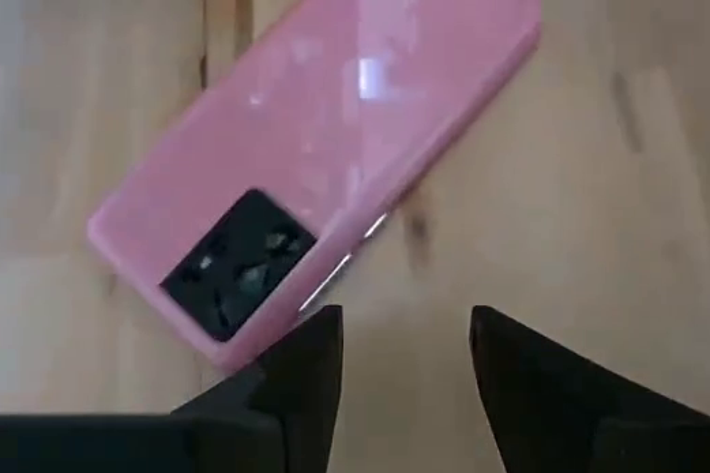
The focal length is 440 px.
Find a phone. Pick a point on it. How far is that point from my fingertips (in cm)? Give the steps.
Where the fingertips would meet: pixel (411, 327), depth ≈ 11.0 cm
Phone: pixel (319, 151), depth ≈ 14.0 cm
Forward = object depth − fingertip depth = 14.0 − 11.0 = 3.0 cm
Right of the fingertips ≈ -2.6 cm
Down from the fingertips ≈ -5.0 cm
Total distance = √(forward² + right² + down²) = √(3.0² + (-2.6)² + (-5.0)²) = 6.4 cm
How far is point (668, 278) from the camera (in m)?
0.130
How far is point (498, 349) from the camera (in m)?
0.088
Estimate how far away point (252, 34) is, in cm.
16.4
